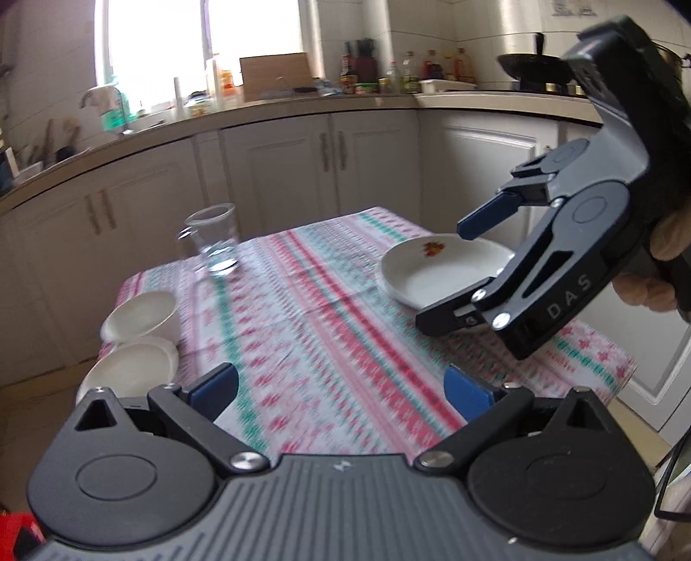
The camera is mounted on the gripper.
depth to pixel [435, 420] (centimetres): 24
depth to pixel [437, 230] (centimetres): 126
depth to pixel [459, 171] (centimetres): 103
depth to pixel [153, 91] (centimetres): 109
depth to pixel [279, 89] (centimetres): 123
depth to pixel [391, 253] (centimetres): 40
